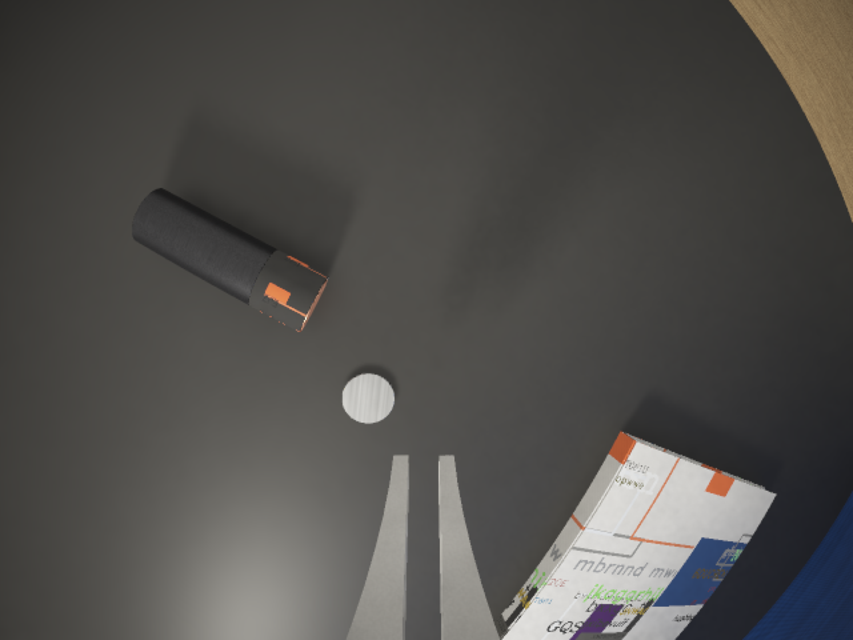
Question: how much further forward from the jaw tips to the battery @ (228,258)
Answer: About 3.2 centimeters, forward only.

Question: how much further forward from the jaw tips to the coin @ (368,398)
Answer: About 3.1 centimeters, forward only.

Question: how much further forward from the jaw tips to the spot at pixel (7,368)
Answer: About 1.2 centimeters, forward only.

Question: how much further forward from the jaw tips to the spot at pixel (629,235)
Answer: About 7.6 centimeters, forward only.

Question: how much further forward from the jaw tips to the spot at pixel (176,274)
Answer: About 4.4 centimeters, forward only.

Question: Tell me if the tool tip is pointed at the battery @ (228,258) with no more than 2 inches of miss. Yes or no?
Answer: no

